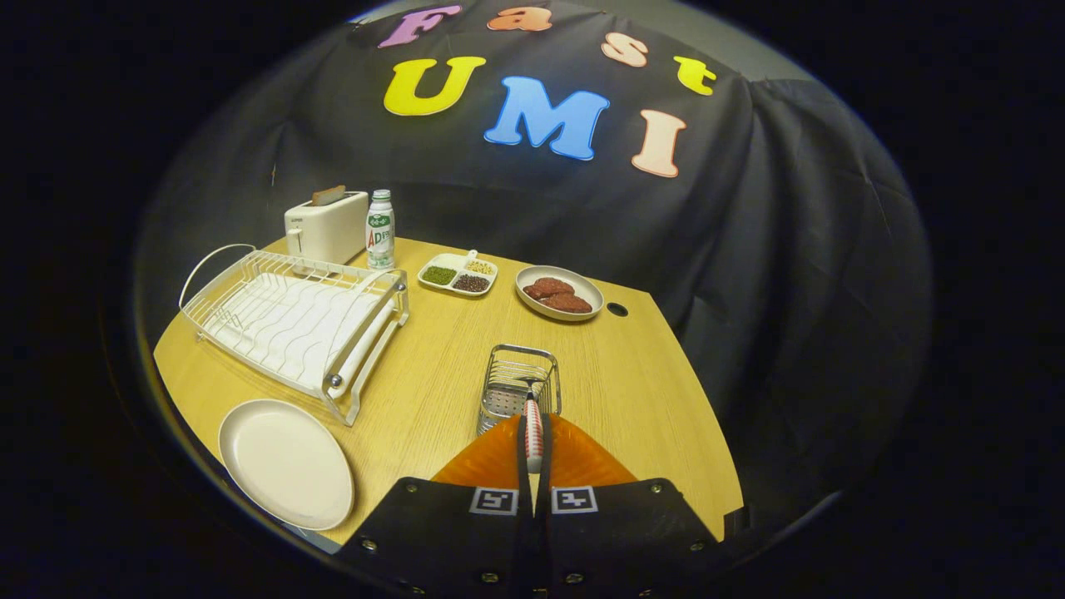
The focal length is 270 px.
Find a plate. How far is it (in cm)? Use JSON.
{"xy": [586, 289], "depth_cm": 61.5}
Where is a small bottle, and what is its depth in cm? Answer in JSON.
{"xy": [378, 217], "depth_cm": 41.8}
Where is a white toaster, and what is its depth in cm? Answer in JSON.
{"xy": [323, 227], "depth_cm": 36.7}
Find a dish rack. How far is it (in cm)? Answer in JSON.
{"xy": [504, 383], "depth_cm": 31.1}
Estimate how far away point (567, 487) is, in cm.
7.3
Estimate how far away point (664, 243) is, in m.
0.829
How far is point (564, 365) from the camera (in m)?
0.403
